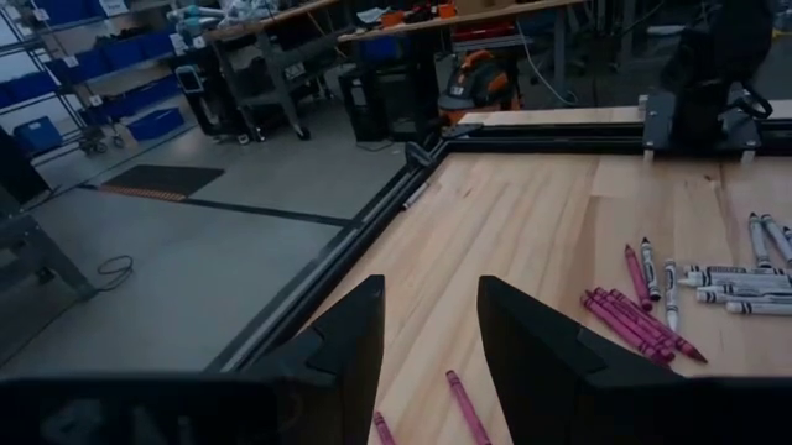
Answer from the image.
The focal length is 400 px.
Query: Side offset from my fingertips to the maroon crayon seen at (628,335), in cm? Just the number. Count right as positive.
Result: 18.3
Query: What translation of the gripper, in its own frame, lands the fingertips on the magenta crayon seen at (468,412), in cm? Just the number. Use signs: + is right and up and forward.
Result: [4.4, -18.8, 14.8]
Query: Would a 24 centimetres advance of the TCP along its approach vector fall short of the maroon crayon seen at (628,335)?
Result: No
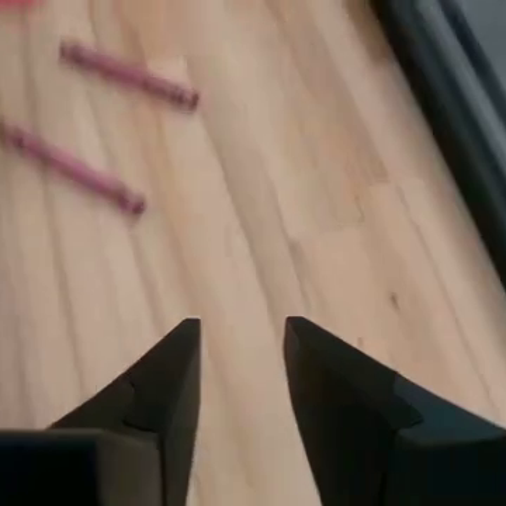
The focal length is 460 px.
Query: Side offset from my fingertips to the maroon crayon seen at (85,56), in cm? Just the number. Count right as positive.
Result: -8.0
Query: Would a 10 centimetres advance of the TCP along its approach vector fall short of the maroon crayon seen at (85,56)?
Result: Yes
